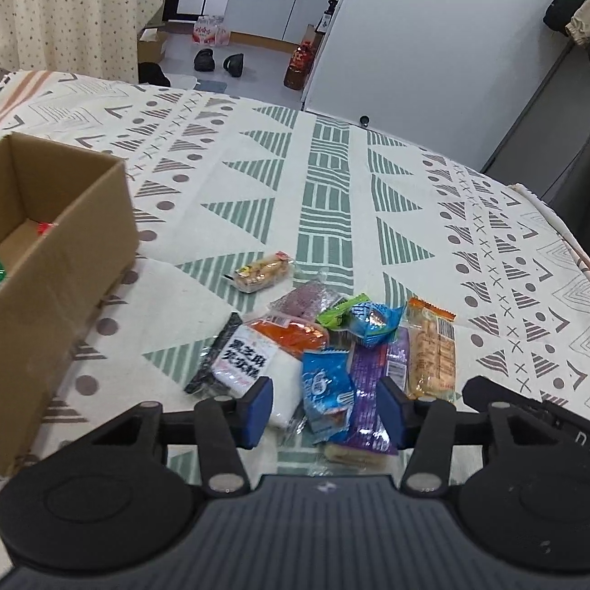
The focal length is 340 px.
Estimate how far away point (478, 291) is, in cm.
35.7
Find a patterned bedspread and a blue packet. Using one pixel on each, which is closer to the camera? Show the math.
Patterned bedspread: at (230, 179), depth ≈ 34.0 cm
Blue packet: at (328, 392), depth ≈ 19.3 cm
Depths: 19.3 < 34.0
Closer to the camera: blue packet
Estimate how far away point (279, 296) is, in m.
0.272
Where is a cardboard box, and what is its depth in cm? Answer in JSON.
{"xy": [36, 296], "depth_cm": 12.4}
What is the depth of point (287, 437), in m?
0.207
